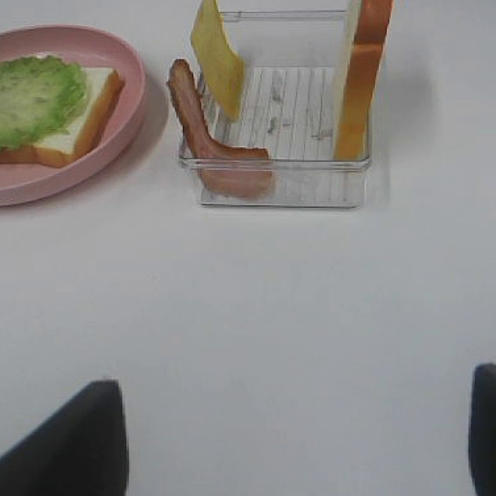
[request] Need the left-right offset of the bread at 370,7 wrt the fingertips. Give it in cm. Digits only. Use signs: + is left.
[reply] -5.4
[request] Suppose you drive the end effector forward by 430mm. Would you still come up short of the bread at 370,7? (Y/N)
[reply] N
